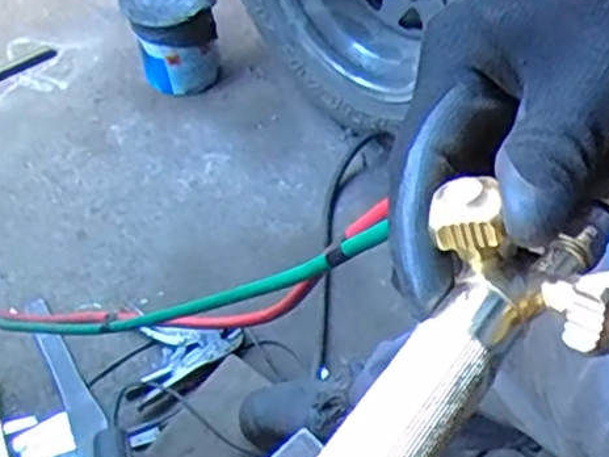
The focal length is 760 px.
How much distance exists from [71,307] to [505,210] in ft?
4.16

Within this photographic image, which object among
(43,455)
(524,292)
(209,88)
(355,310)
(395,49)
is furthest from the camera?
(209,88)

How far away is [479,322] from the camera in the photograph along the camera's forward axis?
0.763 ft

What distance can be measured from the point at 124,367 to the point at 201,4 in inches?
29.40

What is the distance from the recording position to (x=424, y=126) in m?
0.25

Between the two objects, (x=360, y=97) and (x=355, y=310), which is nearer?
(x=355, y=310)

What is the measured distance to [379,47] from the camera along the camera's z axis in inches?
60.13

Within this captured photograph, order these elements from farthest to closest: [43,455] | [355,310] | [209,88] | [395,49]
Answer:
[209,88]
[395,49]
[355,310]
[43,455]

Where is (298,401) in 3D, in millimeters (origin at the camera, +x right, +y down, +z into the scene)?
(-8, 273, 1225)

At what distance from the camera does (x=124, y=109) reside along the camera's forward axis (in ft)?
5.40

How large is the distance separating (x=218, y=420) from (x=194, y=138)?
618 millimetres

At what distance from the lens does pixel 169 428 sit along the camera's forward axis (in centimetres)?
125.7

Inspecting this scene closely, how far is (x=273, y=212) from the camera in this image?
5.012 ft

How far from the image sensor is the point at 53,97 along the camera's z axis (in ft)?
5.36

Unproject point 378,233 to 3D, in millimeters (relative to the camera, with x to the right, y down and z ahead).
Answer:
(52, 3, 532)

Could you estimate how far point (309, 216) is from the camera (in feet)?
4.97

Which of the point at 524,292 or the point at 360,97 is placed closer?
the point at 524,292

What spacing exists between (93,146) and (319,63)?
49.4 cm

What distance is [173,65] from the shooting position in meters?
1.60

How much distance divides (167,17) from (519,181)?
55.48 inches

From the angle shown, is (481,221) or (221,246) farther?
(221,246)

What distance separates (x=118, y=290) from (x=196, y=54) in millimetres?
553

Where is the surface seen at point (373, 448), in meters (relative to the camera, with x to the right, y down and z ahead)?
(0.019, 0.059, 0.207)
